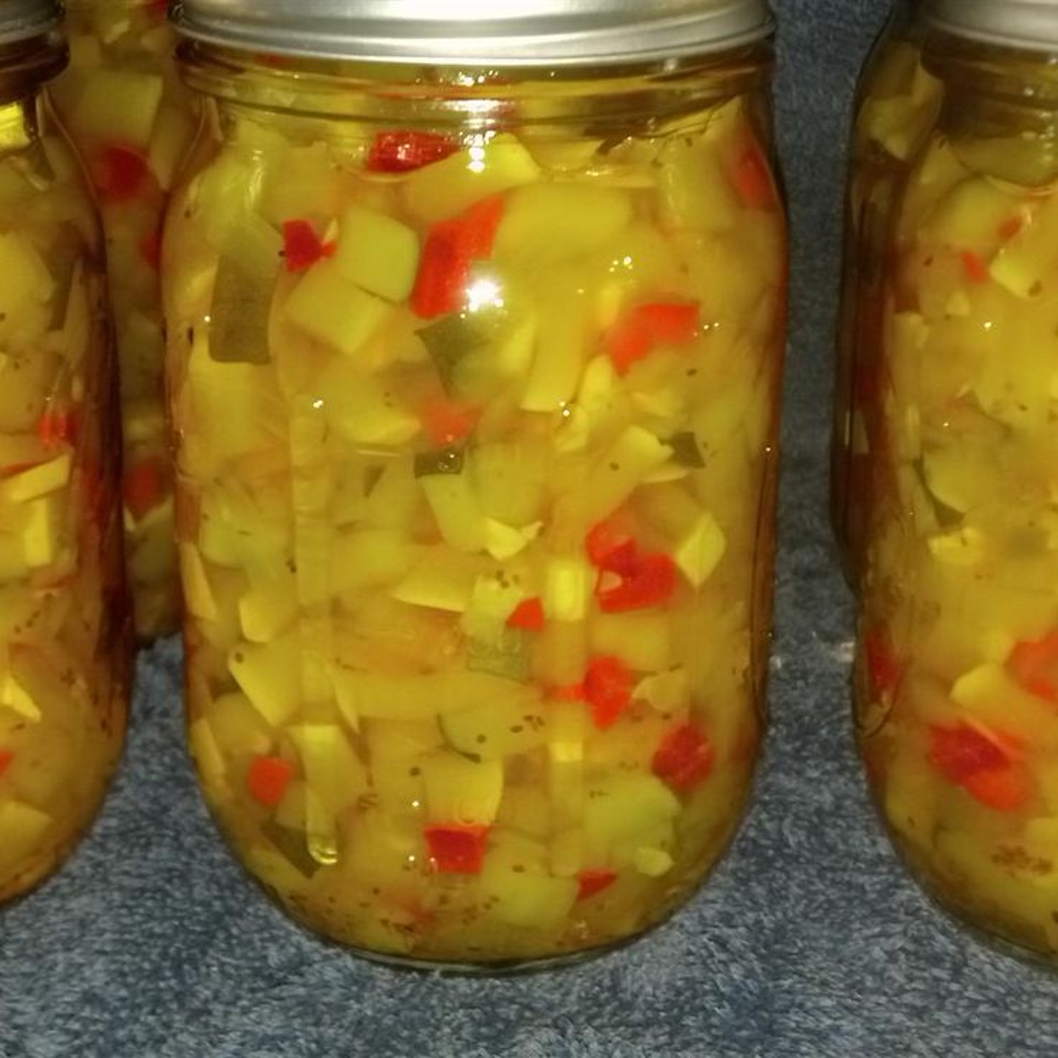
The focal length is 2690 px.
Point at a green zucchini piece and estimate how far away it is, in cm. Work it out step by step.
Position in the image: (495, 730)
Endpoints: (442, 732), (546, 728)
Apparent size = √((546 - 442)² + (732 - 728)²) = 104 px
Physical size ≈ 1.4 cm
Depth = focal length · physical size / apparent size = 2690 · 1.4 / 104 = 36.2 cm
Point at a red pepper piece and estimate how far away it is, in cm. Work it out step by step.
Position in the image: (454, 258)
Endpoints: (417, 315), (495, 196)
Apparent size = √((495 - 417)² + (315 - 196)²) = 142 px
Physical size ≈ 1.8 cm
Depth = focal length · physical size / apparent size = 2690 · 1.8 / 142 = 34.1 cm
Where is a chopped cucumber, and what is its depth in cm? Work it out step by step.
Position in the image: (427, 693)
Endpoints: (338, 695), (536, 693)
Apparent size = √((536 - 338)² + (695 - 693)²) = 198 px
Physical size ≈ 2.7 cm
Depth = focal length · physical size / apparent size = 2690 · 2.7 / 198 = 36.7 cm
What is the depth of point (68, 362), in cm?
37.7
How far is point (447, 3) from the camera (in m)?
0.328
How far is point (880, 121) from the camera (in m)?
0.429
